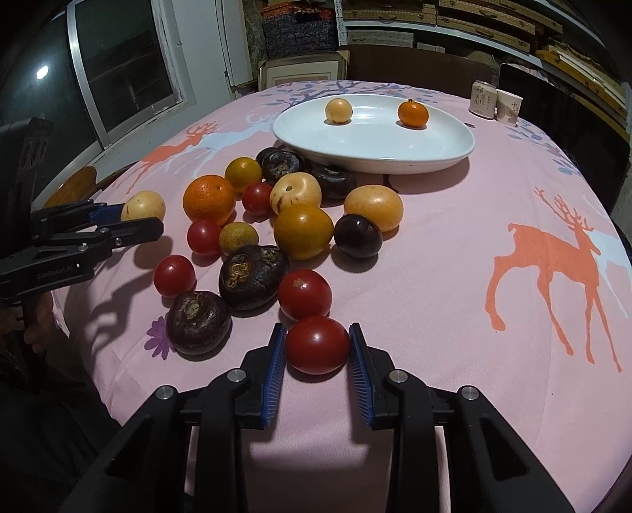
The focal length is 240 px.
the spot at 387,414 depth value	6.2 cm.
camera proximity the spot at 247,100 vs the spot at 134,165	The spot at 134,165.
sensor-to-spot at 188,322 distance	12.0 cm.
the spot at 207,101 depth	114.5 cm.
